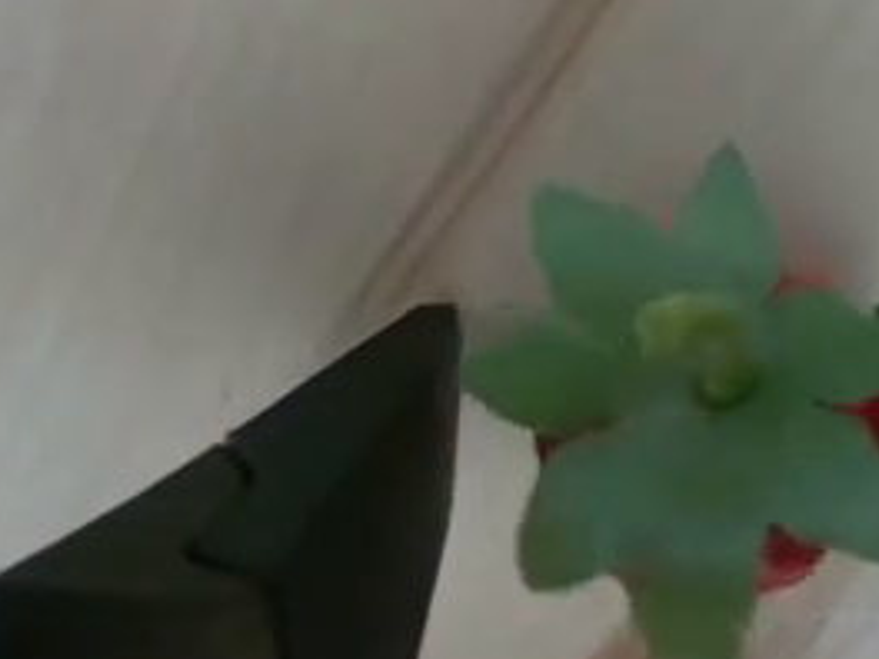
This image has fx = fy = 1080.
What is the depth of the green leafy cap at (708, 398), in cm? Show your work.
True size: about 3.3 cm
Edges: (561, 590), (793, 290)
Apparent size = sqrt((793 - 561)^2 + (590 - 290)^2) = 379 px
Depth = focal length * true size / apparent size = 1080 * 3.3 / 379 = 9.4 cm
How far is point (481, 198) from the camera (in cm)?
10.6
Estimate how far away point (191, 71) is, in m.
0.100
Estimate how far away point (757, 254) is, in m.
0.099
